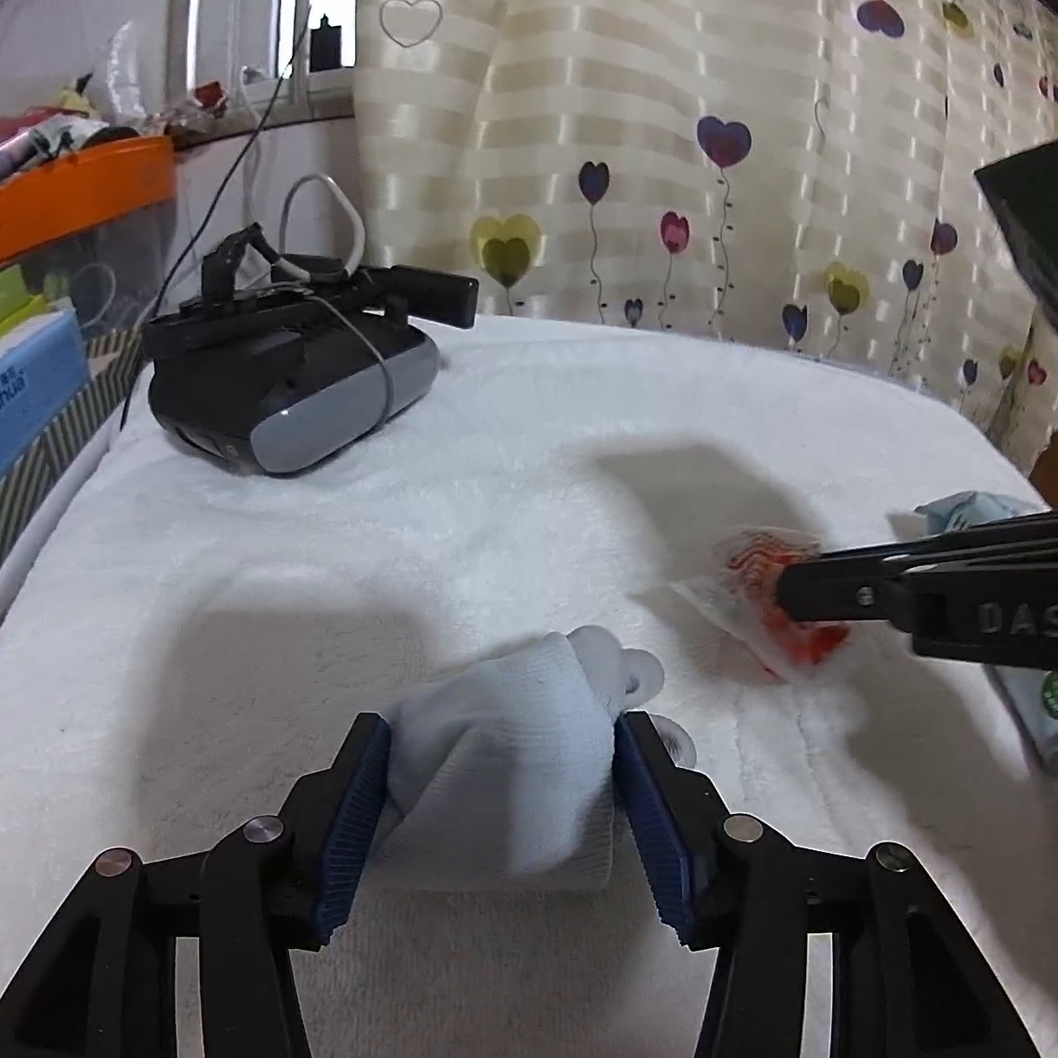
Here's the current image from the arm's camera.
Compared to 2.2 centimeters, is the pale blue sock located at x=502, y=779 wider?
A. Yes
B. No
A

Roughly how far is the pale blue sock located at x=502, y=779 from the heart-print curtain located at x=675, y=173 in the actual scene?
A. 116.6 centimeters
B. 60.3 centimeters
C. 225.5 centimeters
B

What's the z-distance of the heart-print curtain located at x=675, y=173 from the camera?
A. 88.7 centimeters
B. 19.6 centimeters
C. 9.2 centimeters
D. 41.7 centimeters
D

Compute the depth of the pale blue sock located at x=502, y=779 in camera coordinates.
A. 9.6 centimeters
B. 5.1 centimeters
A

